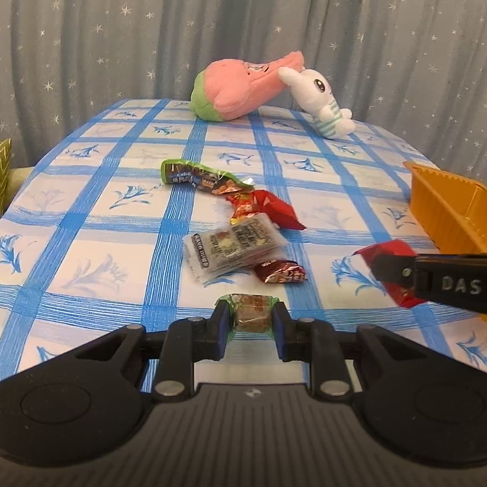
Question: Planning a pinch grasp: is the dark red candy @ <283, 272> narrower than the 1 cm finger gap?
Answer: No.

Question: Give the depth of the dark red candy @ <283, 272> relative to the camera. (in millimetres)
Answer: 223 mm.

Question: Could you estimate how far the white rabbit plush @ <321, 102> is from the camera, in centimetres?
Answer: 48.7 cm.

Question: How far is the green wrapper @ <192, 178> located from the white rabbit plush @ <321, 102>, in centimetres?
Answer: 32.7 cm.

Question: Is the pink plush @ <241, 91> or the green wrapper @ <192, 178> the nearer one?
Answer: The green wrapper.

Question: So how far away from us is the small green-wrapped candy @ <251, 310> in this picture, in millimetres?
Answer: 142 mm.

